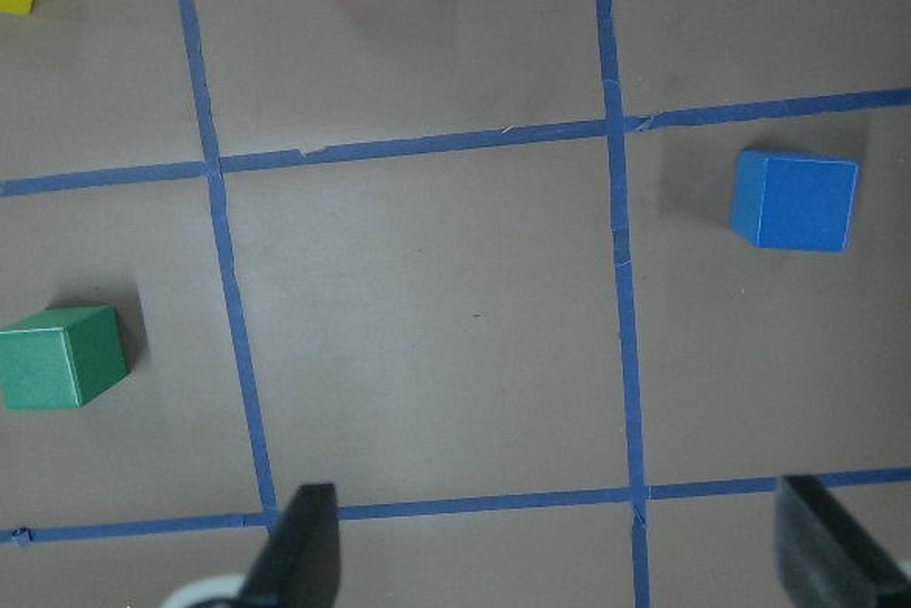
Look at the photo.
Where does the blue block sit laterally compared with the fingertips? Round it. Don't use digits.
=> Right by fourteen centimetres.
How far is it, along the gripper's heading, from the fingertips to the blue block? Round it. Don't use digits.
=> Twenty-three centimetres.
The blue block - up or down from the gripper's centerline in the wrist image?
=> Up.
